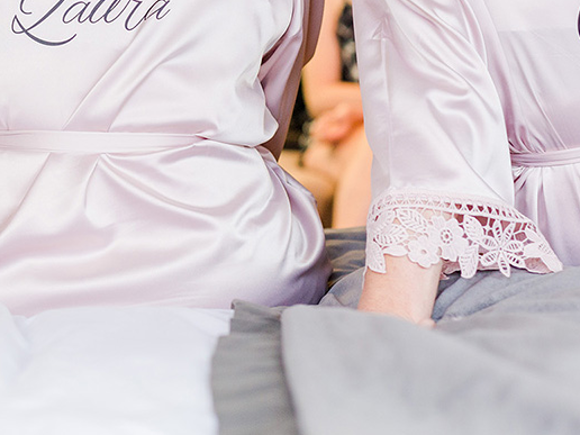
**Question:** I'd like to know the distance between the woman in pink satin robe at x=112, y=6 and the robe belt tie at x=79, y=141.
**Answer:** 0.16 metres

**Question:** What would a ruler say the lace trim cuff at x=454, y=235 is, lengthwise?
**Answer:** 0.19 metres

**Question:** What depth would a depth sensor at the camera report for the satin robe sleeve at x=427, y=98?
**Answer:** 1.70 metres

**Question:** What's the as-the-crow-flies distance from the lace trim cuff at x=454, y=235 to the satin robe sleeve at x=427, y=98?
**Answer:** 0.14 metres

